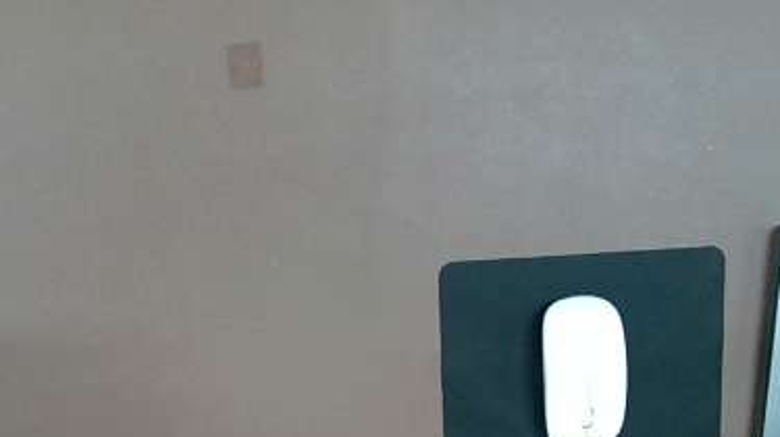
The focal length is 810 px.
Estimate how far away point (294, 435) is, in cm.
59.4
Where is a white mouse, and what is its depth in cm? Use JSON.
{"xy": [583, 327], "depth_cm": 56.7}
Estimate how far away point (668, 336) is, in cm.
58.2
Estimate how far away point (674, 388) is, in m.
0.589
